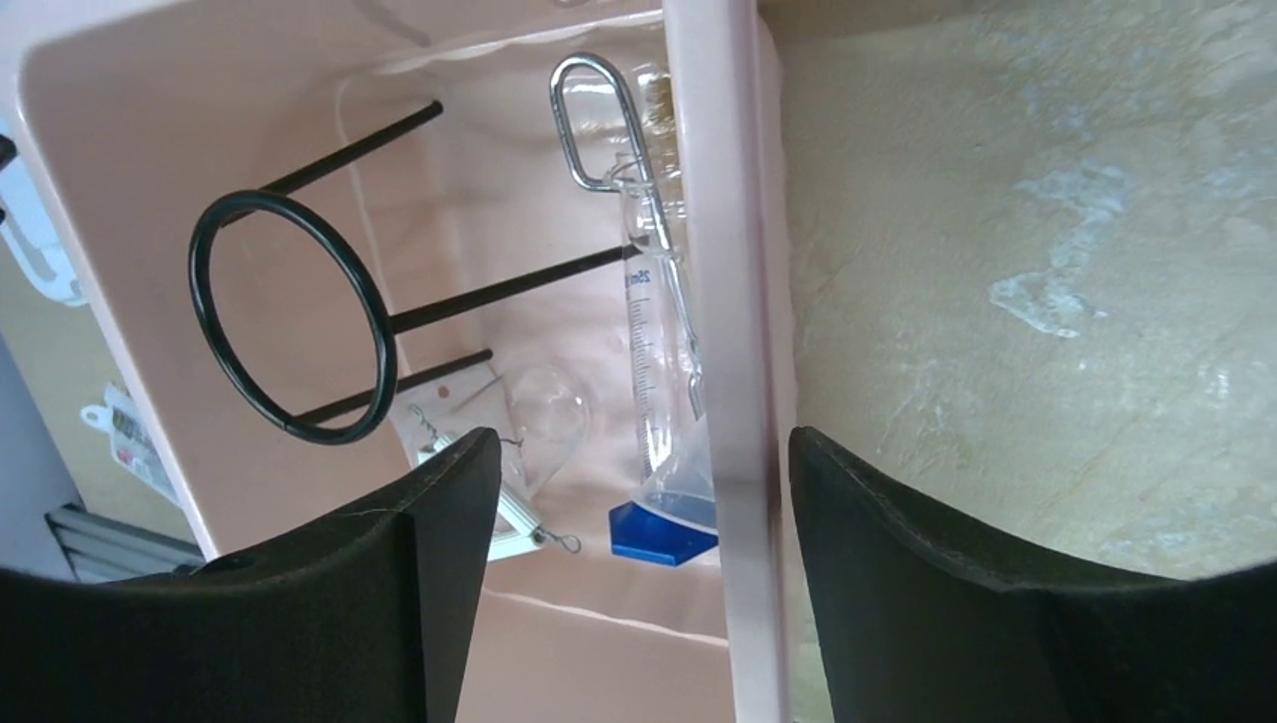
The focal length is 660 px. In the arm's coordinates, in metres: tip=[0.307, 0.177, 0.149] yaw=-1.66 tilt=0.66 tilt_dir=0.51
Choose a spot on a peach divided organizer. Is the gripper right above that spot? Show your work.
Peach divided organizer: at (289, 151)
Going straight down, the gripper lands at: (780, 298)
Offset right in the image ≈ -0.178 m
Offset up in the image ≈ 0.058 m
Image right, in the arm's axes = (cos(yaw), sin(yaw)) = (cos(-1.66), sin(-1.66)) = (-0.089, -0.996)
Image up, in the arm's axes = (-sin(yaw), cos(yaw)) = (0.996, -0.089)
Move = offset right × image right + offset up × image up = -0.178 × (-0.089, -0.996) + 0.058 × (0.996, -0.089) = (0.074, 0.172) m
Goal = tip + move = (0.307, 0.177) + (0.074, 0.172) = (0.381, 0.349) m
Distance to move = √(0.074² + 0.172²) = 0.187 m
Lined up (within 0.02 m)? 0.187 ≥ 0.02, so no
